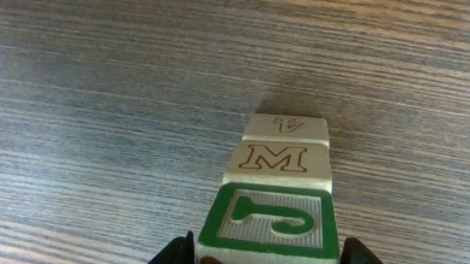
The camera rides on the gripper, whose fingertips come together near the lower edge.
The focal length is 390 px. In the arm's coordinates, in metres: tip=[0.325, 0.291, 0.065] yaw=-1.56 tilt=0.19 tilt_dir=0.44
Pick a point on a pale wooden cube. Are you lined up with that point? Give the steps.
Pale wooden cube: at (266, 247)
Where the gripper would land: (266, 257)
Offset right in the picture ≈ 0.001 m
Offset up in the picture ≈ 0.012 m
Picture right, in the arm's axes = (cos(yaw), sin(yaw)) = (cos(-1.56), sin(-1.56)) = (0.011, -1.000)
Picture up, in the arm's axes = (-sin(yaw), cos(yaw)) = (1.000, 0.011)
Move = offset right · picture right + offset up · picture up = 0.001 · (0.011, -1.000) + 0.012 · (1.000, 0.011) = (0.012, -0.001) m
Goal = tip + move = (0.325, 0.291) + (0.012, -0.001) = (0.337, 0.290) m
Length of the move = √(0.012² + (-0.001)²) = 0.012 m
Lined up (within 0.02 m)? 0.012 < 0.02, so yes
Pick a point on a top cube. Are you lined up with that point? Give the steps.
Top cube: at (268, 127)
Where the gripper would land: (266, 257)
Offset right in the picture ≈ -0.004 m
Offset up in the picture ≈ 0.016 m
Picture right, in the arm's axes = (cos(yaw), sin(yaw)) = (cos(-1.56), sin(-1.56)) = (0.011, -1.000)
Picture up, in the arm's axes = (-sin(yaw), cos(yaw)) = (1.000, 0.011)
Move = offset right · picture right + offset up · picture up = -0.004 · (0.011, -1.000) + 0.016 · (1.000, 0.011) = (0.016, 0.004) m
Goal = tip + move = (0.325, 0.291) + (0.016, 0.004) = (0.341, 0.295) m
Length of the move = √(0.016² + 0.004²) = 0.016 m
Lined up (within 0.02 m)? 0.016 < 0.02, so yes
